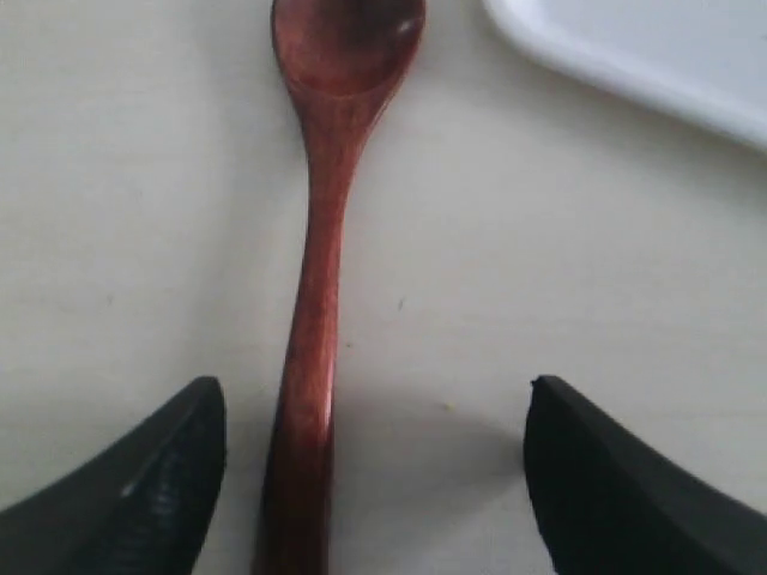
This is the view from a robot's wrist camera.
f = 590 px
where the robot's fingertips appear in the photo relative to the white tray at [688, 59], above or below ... Below
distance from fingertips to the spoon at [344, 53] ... 0.094 m
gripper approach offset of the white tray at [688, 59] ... 0.071 m
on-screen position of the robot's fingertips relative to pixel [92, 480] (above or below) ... Above
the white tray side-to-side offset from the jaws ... Right: 0.086 m
